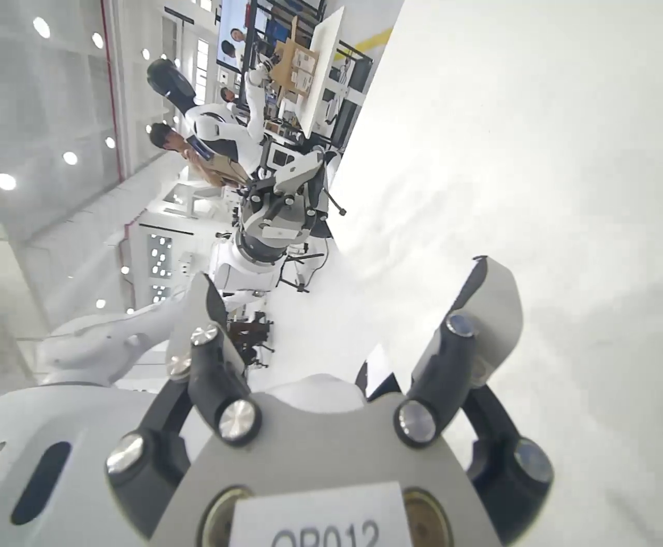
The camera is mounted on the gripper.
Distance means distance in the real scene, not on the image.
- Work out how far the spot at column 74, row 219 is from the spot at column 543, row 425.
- 601.7 cm
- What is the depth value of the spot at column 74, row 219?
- I'd estimate 389.9 cm.
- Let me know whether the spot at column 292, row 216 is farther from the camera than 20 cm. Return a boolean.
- true
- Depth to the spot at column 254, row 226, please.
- The spot at column 254, row 226 sits about 24.3 cm away.
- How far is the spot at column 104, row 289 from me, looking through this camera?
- Approximately 445.6 cm.
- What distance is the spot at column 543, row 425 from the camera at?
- About 15.9 cm from the camera.
